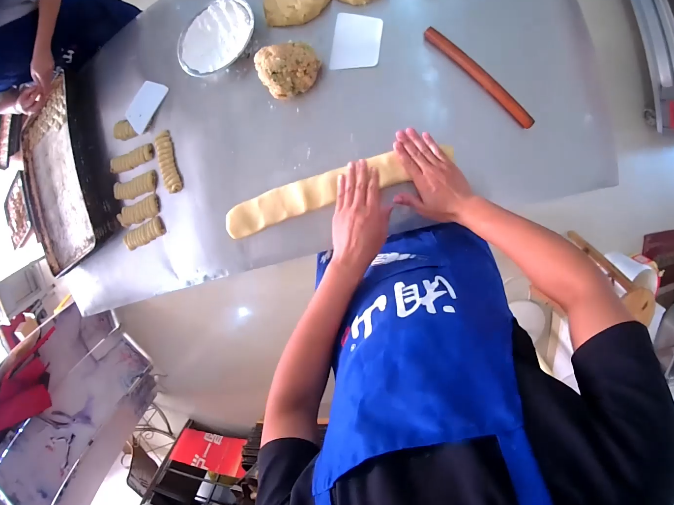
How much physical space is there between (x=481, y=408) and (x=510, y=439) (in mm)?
39

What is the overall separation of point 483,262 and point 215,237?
0.574m

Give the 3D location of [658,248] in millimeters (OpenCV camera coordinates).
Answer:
(1874, -45, 1019)

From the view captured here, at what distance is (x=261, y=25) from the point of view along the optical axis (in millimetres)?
500

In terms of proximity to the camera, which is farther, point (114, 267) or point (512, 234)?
point (114, 267)

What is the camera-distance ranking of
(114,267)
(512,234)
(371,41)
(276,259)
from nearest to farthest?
(512,234)
(371,41)
(276,259)
(114,267)

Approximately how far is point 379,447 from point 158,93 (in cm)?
81.4

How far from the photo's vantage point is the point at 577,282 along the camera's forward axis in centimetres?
29.8

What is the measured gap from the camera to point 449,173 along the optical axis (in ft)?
1.622

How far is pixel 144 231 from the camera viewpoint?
68.3 centimetres

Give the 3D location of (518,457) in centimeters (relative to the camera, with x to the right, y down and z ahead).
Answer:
(12.3, 14.7, 15.0)

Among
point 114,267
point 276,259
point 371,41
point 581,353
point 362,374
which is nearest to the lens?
point 581,353

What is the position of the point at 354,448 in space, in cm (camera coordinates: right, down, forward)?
(1.0, 16.8, 22.2)

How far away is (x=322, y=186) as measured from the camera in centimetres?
58.4

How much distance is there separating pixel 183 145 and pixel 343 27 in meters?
0.441

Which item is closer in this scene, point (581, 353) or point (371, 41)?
point (581, 353)

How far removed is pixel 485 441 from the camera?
17.5 cm

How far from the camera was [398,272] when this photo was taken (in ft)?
1.566

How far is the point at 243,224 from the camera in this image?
62.9 cm

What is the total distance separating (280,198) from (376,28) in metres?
0.397

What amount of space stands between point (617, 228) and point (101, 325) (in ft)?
11.384

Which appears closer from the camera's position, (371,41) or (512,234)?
(512,234)

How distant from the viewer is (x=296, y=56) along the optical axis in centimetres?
46.4
